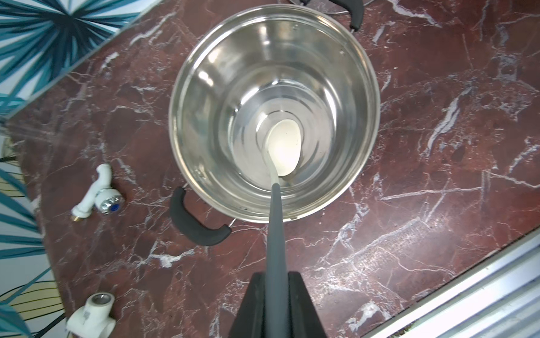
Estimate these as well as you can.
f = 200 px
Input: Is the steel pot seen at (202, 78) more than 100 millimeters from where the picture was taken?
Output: Yes
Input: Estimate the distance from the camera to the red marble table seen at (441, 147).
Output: 315 millimeters
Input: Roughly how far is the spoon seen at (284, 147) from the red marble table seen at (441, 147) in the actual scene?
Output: 253 millimeters
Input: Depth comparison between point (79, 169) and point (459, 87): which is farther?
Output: Point (79, 169)
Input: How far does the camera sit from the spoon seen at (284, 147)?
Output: 295 millimeters
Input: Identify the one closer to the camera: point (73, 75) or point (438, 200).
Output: Point (438, 200)
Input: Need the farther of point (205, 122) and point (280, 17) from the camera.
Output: Point (205, 122)
